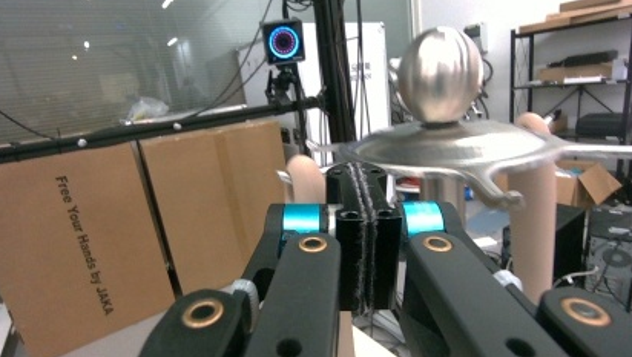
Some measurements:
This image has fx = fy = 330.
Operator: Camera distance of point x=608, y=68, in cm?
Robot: Around 214.9 centimeters.
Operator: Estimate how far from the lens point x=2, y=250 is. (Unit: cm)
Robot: The depth is 137.2 centimeters.
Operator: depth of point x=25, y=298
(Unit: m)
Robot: Roughly 1.438 meters.
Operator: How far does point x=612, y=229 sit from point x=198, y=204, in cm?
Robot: Around 188.0 centimeters.
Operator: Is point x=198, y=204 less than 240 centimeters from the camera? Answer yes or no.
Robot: yes
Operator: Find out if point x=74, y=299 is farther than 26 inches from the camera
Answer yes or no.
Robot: yes
